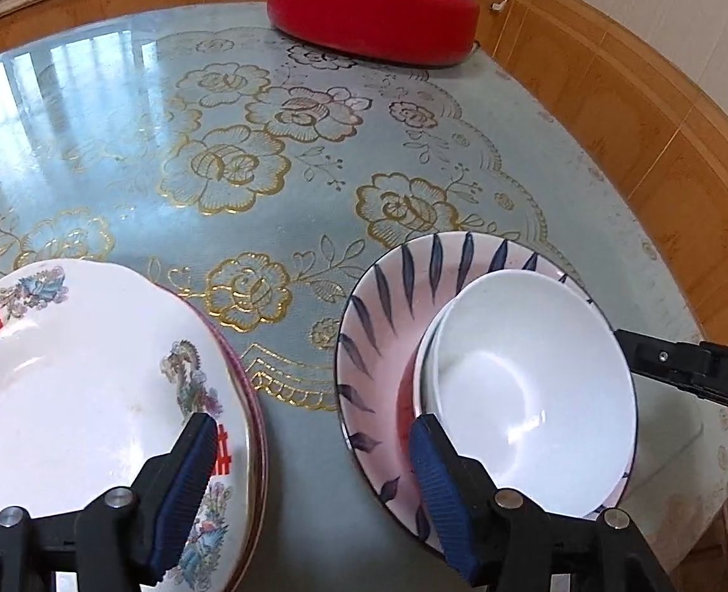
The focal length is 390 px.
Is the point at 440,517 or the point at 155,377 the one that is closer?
the point at 440,517

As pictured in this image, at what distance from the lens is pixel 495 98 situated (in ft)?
1.605

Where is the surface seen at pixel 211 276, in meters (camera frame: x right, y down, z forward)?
(-0.095, -0.013, 0.233)

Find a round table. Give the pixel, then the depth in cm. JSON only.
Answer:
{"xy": [110, 81], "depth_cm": 34.7}

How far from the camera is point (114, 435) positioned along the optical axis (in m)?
0.150

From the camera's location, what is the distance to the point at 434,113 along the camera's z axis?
1.353 ft

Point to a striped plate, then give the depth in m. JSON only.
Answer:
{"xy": [379, 331], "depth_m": 0.202}

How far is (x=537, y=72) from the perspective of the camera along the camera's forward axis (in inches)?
48.57

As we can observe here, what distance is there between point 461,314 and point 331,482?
0.106m

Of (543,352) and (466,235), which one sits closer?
(543,352)

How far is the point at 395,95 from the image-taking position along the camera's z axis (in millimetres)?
417

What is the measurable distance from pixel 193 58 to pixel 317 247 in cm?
35.1

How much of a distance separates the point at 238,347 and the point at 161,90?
1.065ft

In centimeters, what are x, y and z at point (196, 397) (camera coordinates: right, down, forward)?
(-6.9, 4.2, 14.7)

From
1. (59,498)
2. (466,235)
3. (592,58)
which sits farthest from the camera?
(592,58)

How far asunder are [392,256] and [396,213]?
0.112 m

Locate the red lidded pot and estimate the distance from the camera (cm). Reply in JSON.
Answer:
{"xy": [372, 13], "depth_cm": 39.7}

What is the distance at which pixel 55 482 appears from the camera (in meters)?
0.133

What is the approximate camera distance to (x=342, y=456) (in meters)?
0.193

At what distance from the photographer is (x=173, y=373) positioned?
0.502ft
